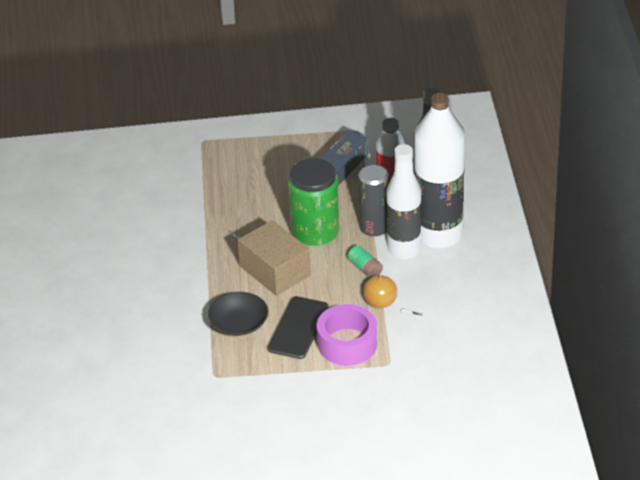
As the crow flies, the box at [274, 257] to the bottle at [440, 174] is 0.3 m.
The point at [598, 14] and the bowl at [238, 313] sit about 0.8 m from each other.
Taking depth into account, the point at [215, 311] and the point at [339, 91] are 1.9 m apart.
